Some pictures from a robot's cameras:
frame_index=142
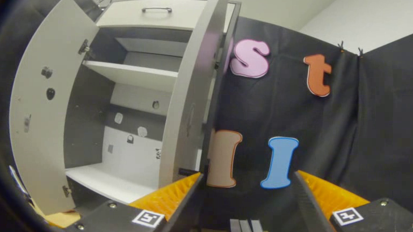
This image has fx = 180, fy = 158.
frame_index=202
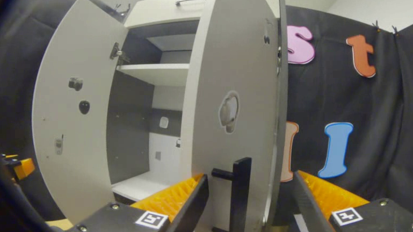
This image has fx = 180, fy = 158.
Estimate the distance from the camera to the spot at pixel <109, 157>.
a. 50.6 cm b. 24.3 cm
a. 50.6 cm

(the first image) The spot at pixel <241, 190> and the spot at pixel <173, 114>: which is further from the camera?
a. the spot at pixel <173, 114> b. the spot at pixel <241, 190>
b. the spot at pixel <241, 190>

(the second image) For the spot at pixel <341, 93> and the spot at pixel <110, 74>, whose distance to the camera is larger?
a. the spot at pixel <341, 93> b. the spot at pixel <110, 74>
a. the spot at pixel <341, 93>

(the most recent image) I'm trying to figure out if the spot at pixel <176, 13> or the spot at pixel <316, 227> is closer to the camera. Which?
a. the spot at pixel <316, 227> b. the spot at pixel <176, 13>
a. the spot at pixel <316, 227>

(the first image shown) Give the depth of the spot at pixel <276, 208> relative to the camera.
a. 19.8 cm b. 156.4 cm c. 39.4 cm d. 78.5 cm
d. 78.5 cm

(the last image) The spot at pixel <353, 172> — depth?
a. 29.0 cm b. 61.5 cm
b. 61.5 cm

